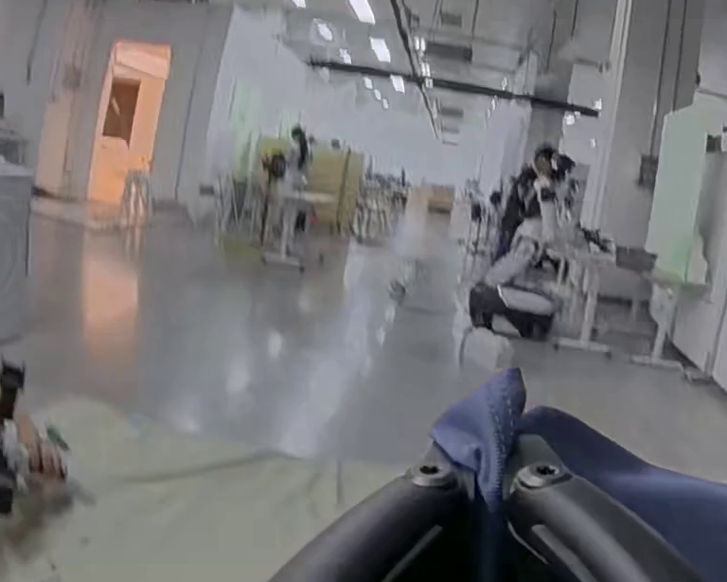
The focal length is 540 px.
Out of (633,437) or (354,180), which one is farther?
(354,180)

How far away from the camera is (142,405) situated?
7.618 ft

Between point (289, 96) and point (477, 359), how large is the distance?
17.662ft

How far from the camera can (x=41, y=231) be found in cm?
508.9

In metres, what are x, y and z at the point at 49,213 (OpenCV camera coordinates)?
(-3.841, -0.767, 5.912)

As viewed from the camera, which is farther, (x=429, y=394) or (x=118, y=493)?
(x=429, y=394)

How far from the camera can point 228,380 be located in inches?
109.76

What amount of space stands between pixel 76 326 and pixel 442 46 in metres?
6.656

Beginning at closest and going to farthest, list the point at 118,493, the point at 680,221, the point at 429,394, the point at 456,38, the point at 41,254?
the point at 118,493
the point at 429,394
the point at 680,221
the point at 41,254
the point at 456,38

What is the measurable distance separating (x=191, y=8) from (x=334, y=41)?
2143mm

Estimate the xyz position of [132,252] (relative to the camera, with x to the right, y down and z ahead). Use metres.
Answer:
(-2.297, -0.311, 5.121)

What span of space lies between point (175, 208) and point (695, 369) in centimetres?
638.2

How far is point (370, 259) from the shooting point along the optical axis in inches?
256.36

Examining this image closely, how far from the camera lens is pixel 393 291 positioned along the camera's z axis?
5236 millimetres

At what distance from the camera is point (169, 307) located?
3.805m

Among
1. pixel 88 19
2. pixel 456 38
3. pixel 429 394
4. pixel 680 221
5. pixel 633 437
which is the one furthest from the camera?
pixel 456 38

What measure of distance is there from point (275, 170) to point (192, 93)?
1.831 meters

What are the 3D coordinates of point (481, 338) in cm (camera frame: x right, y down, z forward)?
(76.8, 32.3, 351.7)

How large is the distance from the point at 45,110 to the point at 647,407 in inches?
298.71

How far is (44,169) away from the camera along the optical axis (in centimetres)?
660.2

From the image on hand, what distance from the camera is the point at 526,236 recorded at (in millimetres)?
4162

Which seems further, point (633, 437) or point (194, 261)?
point (194, 261)

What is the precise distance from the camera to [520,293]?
4180 millimetres
